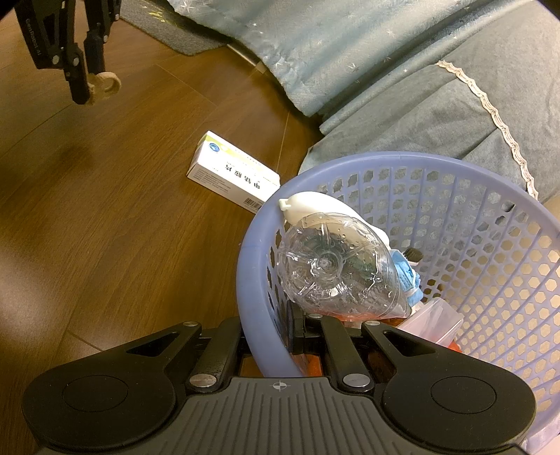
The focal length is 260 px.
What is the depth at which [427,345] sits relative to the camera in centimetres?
6.5

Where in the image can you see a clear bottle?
(332, 266)

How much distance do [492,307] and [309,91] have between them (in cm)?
59.9

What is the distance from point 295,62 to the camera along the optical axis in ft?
1.93

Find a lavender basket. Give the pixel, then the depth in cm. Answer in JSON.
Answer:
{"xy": [402, 163], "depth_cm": 18.1}

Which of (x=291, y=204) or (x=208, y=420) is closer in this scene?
(x=208, y=420)

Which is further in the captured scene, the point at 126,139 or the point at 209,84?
the point at 209,84

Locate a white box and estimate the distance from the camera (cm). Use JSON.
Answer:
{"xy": [232, 173], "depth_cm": 28.7}

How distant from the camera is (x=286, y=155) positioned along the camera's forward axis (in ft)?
1.49

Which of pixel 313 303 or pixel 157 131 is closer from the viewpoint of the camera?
pixel 313 303

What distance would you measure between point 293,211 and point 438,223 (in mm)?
145

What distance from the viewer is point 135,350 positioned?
0.210 ft

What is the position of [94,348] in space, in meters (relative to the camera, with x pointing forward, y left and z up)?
(0.131, 0.119, -0.069)

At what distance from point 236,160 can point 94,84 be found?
0.620 ft

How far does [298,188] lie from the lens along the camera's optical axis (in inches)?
6.18

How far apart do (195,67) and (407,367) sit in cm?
53.4

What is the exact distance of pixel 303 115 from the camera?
66.4 cm

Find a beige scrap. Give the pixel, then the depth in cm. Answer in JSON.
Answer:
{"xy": [105, 86], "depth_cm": 15.6}

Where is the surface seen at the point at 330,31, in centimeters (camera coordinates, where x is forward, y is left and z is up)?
(51.8, -13.7, 55.3)

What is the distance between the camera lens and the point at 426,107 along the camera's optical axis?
0.34 m

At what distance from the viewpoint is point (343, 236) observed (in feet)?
0.41
